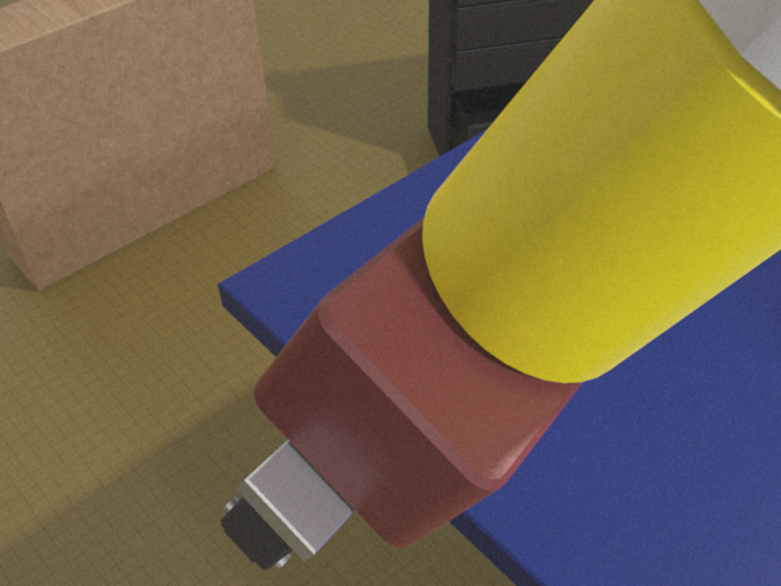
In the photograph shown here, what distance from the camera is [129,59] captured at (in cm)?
161.1

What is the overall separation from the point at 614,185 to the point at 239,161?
6.032ft

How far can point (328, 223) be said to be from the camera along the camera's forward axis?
783 mm

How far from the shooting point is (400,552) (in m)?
1.355

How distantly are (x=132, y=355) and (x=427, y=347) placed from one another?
154.8cm

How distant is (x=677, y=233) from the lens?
0.436 feet

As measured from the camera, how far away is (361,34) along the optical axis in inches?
94.14

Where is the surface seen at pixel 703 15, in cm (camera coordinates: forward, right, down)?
(11.7, 4.0, -3.5)

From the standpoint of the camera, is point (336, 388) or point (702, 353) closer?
point (336, 388)

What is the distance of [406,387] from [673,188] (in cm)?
5.5

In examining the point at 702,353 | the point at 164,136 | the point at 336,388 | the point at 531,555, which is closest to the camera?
the point at 336,388

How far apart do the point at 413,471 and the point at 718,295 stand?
23.94 inches

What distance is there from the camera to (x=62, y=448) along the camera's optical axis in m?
1.497

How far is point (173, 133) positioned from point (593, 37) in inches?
67.40

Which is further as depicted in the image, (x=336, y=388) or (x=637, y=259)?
(x=336, y=388)

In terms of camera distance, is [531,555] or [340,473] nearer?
[340,473]

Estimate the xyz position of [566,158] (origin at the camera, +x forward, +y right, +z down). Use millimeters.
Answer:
(137, 26, -20)

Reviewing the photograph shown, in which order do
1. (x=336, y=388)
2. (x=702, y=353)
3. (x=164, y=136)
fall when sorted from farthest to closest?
(x=164, y=136) → (x=702, y=353) → (x=336, y=388)

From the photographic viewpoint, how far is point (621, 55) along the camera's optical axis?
12.7cm

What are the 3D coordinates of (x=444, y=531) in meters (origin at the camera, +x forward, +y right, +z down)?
(1.378, 0.081, 0.357)

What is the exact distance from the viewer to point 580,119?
13.4 cm

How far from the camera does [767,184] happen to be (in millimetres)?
123

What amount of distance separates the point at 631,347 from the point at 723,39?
0.062m
